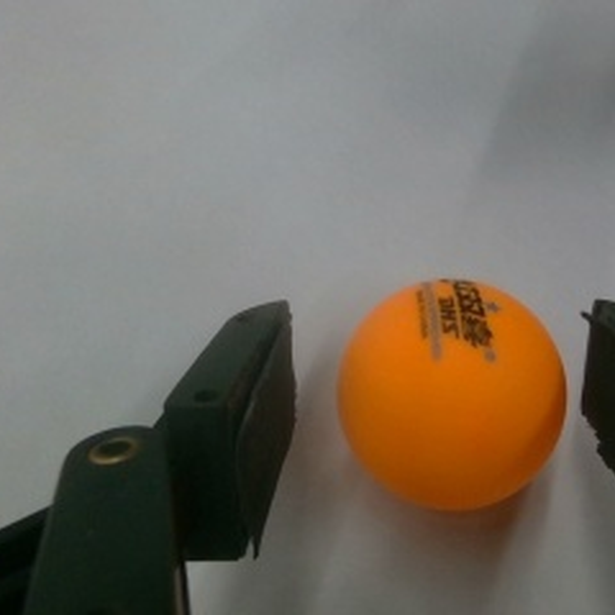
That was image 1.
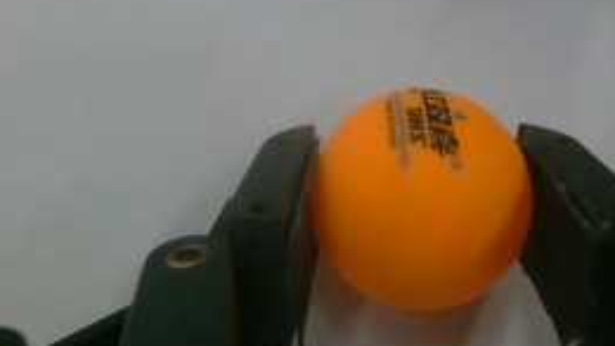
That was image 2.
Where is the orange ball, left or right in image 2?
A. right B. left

A

